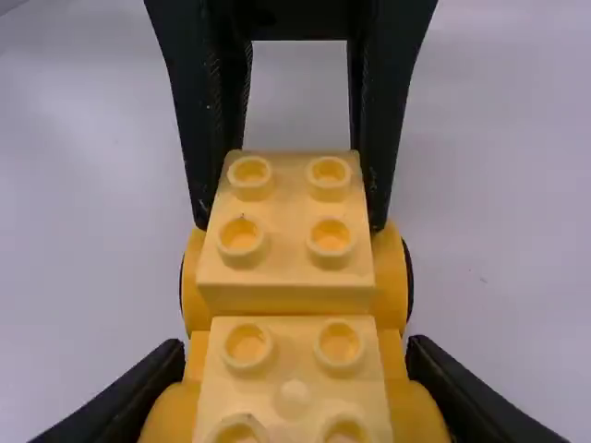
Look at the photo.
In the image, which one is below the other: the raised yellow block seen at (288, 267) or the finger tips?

The finger tips.

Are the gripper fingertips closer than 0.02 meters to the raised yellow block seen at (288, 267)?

Nope.

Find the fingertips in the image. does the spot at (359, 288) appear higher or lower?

Higher.

